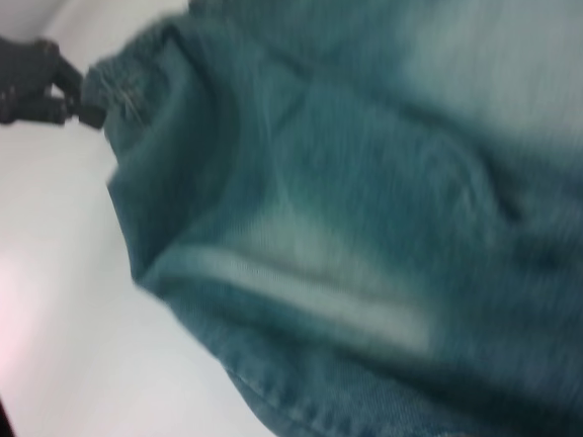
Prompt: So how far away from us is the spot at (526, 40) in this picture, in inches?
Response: 12.2 in

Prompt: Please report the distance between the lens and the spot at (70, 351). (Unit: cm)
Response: 42.1 cm

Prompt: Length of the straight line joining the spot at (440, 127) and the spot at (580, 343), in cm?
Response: 11.3 cm

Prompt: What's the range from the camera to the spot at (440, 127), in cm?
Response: 27.7 cm

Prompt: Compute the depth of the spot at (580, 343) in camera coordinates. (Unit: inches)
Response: 8.1 in

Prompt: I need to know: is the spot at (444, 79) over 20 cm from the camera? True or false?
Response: true

